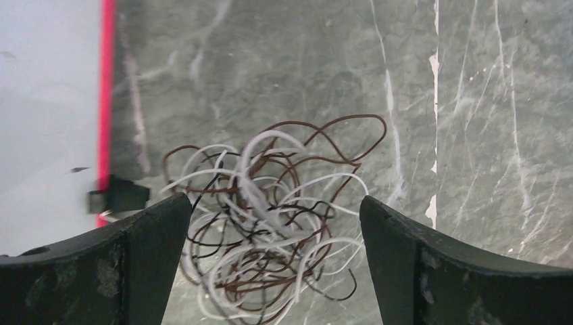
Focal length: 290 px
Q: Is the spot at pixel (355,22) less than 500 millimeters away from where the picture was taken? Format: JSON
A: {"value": true}
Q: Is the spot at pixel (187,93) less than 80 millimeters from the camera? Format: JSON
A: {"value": false}
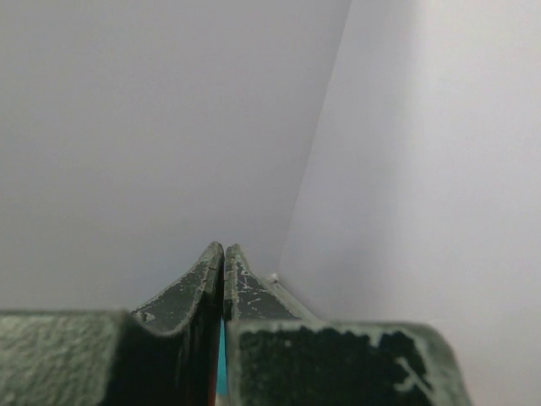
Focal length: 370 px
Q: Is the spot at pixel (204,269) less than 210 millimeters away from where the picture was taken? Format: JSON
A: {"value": true}
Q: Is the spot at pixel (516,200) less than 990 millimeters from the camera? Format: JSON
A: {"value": true}
